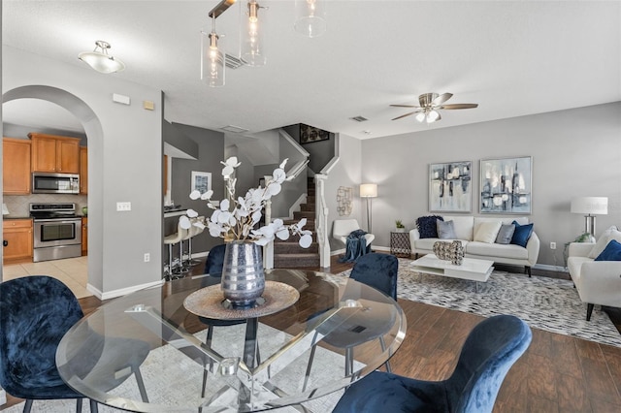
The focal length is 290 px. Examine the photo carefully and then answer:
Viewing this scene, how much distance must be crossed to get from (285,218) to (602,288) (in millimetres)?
5182

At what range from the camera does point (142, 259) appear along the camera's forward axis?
12.1 ft

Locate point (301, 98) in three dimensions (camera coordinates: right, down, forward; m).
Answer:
(-0.14, -1.60, 4.23)

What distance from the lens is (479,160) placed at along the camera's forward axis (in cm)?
563

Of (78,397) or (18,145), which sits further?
(18,145)

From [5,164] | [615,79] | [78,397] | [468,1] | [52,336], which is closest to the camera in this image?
[78,397]

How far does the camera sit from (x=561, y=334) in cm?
257

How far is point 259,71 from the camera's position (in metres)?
3.36

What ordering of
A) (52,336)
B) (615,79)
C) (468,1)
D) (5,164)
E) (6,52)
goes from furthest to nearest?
(5,164), (615,79), (6,52), (468,1), (52,336)

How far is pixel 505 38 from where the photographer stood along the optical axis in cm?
267

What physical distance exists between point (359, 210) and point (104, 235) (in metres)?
5.26

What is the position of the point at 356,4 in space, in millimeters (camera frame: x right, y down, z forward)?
(361, -1583, 2234)

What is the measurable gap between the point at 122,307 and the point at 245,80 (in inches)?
117

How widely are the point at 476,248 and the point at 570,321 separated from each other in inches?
83.6

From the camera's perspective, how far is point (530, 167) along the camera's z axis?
512 centimetres

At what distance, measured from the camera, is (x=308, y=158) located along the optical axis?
23.5 feet

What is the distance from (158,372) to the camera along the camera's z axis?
1.32 metres

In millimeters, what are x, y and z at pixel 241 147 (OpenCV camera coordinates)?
(-1880, -1591, 7738)

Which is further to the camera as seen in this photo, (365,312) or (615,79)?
(615,79)

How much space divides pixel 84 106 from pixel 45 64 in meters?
0.48

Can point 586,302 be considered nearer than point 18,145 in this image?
Yes

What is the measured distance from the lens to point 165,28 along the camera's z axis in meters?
2.52

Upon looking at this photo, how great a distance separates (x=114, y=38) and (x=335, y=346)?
3.22 meters
